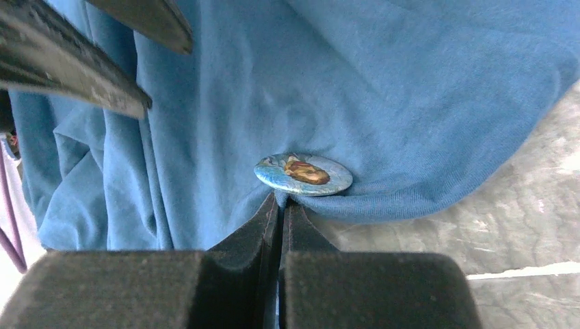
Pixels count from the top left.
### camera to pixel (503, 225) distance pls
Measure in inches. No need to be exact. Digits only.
5

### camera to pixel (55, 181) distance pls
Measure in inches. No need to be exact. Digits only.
12

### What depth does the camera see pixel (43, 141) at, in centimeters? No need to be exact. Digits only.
30

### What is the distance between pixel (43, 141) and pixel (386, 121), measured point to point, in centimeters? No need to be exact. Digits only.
34

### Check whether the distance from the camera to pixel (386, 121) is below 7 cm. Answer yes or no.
No.

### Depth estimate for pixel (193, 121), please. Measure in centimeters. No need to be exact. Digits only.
19

